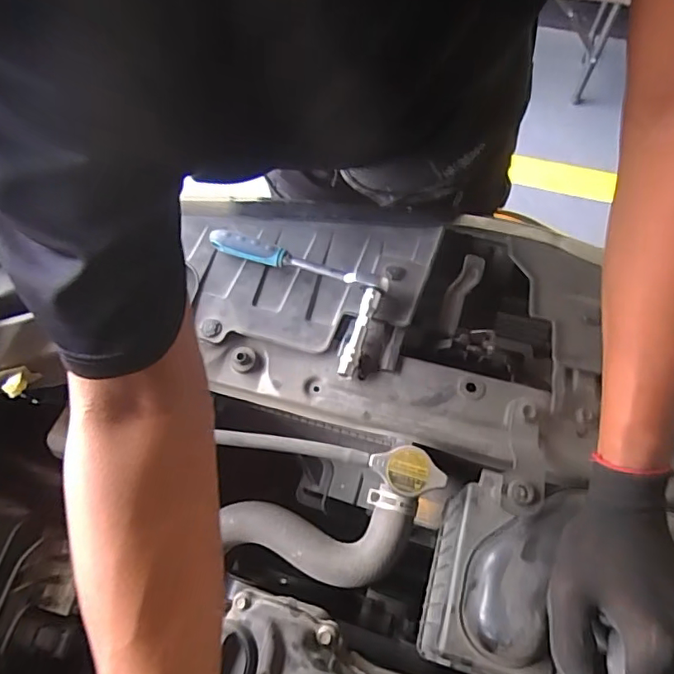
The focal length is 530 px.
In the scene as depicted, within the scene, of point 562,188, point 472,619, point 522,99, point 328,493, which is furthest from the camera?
point 562,188

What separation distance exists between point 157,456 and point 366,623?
425 mm

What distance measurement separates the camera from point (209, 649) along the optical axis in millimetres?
329

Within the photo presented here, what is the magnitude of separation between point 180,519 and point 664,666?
0.301 metres

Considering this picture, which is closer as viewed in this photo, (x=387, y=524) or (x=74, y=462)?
(x=74, y=462)

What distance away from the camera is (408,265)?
552 millimetres

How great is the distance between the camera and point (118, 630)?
30.5 centimetres

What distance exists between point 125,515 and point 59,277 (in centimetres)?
14.7

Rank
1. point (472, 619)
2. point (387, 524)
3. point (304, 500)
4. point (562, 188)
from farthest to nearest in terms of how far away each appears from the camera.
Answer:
1. point (562, 188)
2. point (304, 500)
3. point (387, 524)
4. point (472, 619)

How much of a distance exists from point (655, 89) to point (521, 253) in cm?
27.1

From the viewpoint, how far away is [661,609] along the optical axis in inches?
12.45

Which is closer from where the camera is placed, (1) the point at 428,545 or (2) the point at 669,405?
(2) the point at 669,405

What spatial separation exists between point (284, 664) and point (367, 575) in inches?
4.23

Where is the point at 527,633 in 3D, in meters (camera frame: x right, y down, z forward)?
(0.132, 0.205, 0.363)

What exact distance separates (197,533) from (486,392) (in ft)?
0.911

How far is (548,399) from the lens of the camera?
47.6 centimetres

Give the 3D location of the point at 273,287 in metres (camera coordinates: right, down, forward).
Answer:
(-0.065, -0.050, 0.539)

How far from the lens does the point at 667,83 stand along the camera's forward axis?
28.0 centimetres

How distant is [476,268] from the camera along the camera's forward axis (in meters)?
0.535

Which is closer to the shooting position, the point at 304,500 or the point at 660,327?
the point at 660,327

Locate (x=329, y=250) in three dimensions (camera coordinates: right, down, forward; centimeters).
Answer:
(-0.8, -9.2, 56.4)

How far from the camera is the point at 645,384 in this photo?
0.338 metres

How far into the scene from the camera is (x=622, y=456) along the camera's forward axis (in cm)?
35.5
